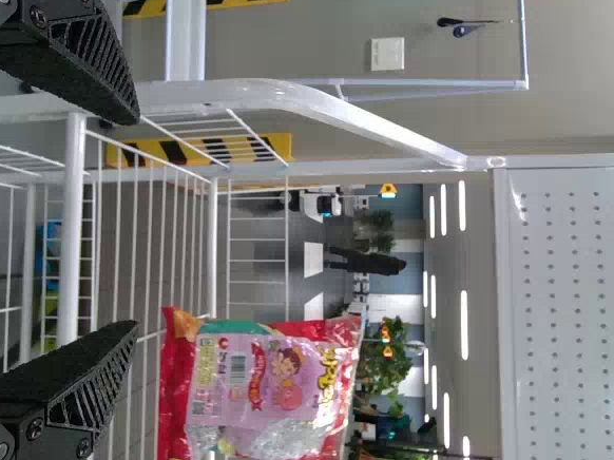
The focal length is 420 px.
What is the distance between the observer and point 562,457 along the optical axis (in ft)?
1.485

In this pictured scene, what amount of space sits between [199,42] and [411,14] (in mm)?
790

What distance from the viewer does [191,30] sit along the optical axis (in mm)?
1453

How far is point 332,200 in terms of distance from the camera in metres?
4.495

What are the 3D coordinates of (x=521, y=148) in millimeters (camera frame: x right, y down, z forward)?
(774, -295, 1490)

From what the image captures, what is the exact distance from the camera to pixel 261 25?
1.624 meters

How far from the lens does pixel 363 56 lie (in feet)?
5.039

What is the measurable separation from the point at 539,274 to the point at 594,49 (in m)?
1.335

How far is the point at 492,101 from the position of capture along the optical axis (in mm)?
1439

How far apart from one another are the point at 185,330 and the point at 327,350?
0.161 meters

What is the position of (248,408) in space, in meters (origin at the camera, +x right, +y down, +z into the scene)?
(-0.057, 0.174, 0.404)

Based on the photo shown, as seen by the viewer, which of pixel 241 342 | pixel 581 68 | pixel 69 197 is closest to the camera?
pixel 69 197

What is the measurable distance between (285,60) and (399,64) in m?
0.436

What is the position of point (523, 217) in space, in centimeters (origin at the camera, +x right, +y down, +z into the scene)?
(24.5, -1.4, 46.9)

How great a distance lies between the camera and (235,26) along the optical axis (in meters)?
1.647

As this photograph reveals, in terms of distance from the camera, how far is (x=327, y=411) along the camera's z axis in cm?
45.3

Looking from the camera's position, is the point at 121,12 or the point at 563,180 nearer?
the point at 563,180

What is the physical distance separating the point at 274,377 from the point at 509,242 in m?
0.298

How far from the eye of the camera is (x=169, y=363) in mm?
399

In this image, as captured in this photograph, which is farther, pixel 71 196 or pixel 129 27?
pixel 129 27

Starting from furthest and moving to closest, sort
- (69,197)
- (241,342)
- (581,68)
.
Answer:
(581,68), (241,342), (69,197)

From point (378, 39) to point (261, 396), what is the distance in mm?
1442

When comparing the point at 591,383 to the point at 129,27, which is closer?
the point at 591,383
